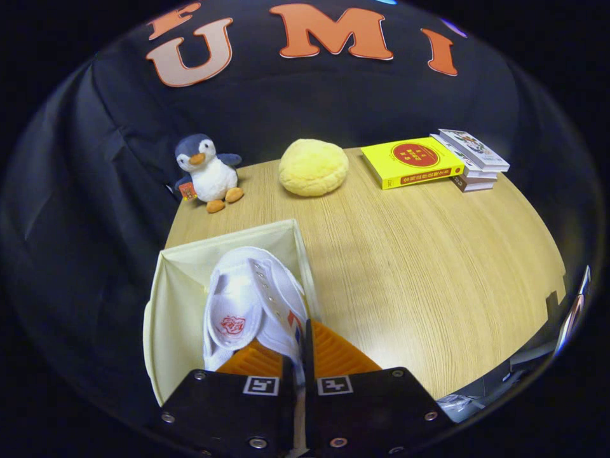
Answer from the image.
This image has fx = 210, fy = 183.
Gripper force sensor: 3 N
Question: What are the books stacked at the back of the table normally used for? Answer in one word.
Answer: Reading

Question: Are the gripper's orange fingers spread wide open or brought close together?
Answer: The gripper looks nearly closed, with its orange fingers close together.

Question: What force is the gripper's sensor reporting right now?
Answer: 3 N

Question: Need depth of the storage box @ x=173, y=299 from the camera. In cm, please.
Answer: 23.7 centimeters.

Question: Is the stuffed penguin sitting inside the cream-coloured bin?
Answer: No, the penguin is sitting on the table outside the bin.

